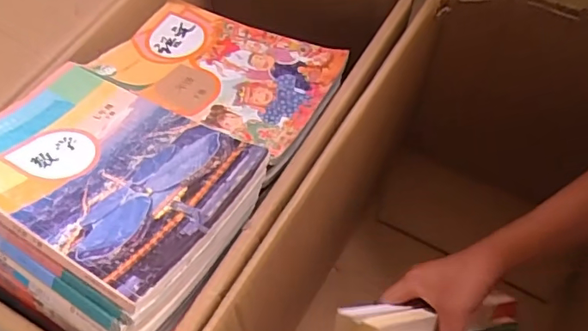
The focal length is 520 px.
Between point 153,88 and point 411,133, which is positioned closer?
point 153,88

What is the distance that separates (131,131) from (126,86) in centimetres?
8.9

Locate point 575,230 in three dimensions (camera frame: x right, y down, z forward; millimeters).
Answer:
(235, 55, 452)

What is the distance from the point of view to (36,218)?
1.324ft

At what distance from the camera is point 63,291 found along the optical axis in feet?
1.268

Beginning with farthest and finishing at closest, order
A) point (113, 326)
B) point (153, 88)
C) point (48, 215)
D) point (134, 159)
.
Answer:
point (153, 88)
point (134, 159)
point (48, 215)
point (113, 326)

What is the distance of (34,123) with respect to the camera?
49.9 centimetres

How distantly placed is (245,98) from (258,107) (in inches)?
0.78

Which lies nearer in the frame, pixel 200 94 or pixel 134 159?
pixel 134 159

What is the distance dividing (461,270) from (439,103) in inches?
11.55

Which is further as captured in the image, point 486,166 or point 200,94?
point 486,166

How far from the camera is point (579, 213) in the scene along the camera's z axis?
1.467 feet

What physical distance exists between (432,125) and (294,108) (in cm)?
25.8

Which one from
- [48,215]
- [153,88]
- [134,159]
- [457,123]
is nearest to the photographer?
[48,215]

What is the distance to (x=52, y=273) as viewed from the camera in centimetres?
38.9

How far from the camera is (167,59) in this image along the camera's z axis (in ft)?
2.055

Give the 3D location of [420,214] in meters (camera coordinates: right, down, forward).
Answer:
(0.186, 0.072, 0.779)

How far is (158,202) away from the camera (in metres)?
0.439

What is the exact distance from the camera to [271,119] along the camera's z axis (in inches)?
21.88

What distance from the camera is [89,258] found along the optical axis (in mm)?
384

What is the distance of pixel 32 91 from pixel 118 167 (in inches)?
6.16

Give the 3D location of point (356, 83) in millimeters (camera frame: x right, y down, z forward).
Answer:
(65, -86, 554)

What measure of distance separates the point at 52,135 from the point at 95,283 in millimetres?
183
